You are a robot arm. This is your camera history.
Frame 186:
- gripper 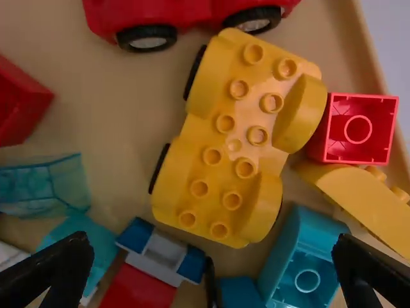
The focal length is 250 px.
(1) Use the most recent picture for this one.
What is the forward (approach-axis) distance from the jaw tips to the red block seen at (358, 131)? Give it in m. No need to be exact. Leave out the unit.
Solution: 0.04
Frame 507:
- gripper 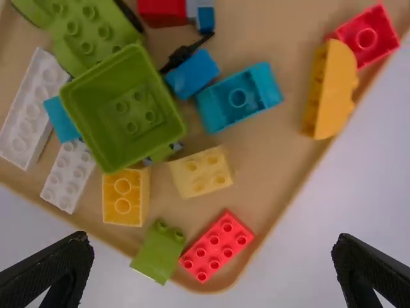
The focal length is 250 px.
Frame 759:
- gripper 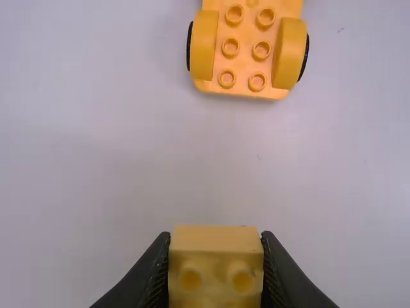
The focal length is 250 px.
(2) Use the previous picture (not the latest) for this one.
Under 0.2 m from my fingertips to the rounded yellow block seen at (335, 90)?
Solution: yes
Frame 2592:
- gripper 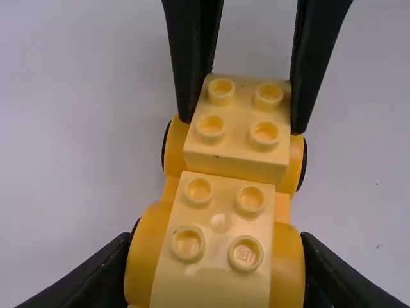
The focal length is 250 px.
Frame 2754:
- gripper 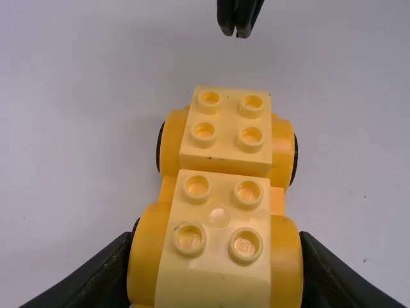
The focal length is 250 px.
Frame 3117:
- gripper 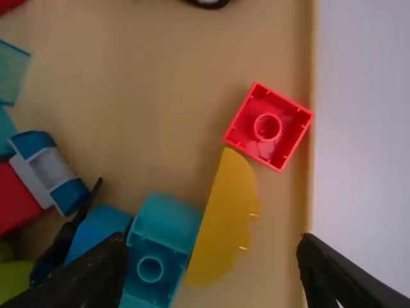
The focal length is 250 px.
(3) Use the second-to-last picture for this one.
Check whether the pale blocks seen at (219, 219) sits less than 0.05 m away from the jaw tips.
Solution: yes
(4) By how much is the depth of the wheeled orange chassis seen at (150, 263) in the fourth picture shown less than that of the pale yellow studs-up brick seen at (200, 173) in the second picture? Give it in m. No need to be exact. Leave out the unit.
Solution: 0.12
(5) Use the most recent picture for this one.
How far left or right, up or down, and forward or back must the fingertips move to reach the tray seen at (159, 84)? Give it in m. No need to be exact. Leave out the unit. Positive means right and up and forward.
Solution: (-0.03, 0.05, 0.07)
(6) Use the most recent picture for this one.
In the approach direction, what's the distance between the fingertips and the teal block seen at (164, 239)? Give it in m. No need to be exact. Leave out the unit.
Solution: 0.02
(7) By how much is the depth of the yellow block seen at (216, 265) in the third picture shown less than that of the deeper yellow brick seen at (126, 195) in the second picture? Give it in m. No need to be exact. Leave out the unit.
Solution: 0.12
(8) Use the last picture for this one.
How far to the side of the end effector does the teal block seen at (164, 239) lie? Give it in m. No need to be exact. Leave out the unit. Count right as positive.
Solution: -0.02
